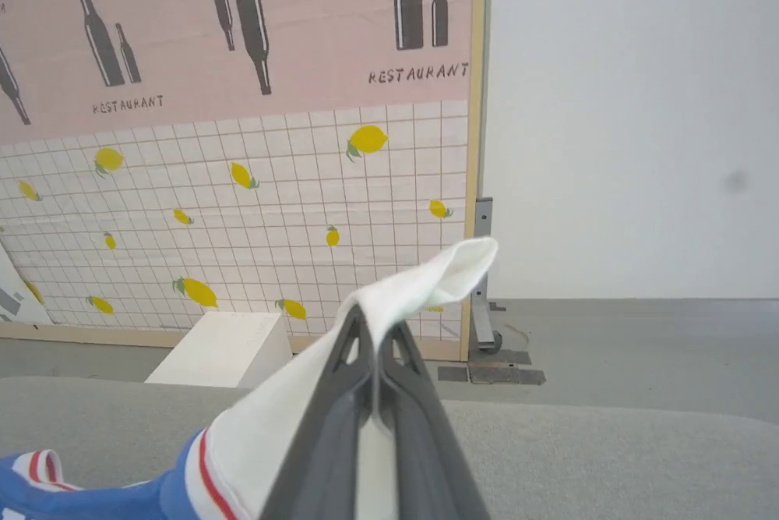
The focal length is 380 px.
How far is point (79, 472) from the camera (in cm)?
37.4
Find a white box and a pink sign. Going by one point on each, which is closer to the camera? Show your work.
White box: pixel (232, 349), depth ~ 87.9 cm
Pink sign: pixel (38, 68), depth ~ 75.9 cm
Compare the depths: 75.9 < 87.9
Answer: pink sign
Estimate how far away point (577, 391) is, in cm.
87.6
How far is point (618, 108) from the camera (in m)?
0.78
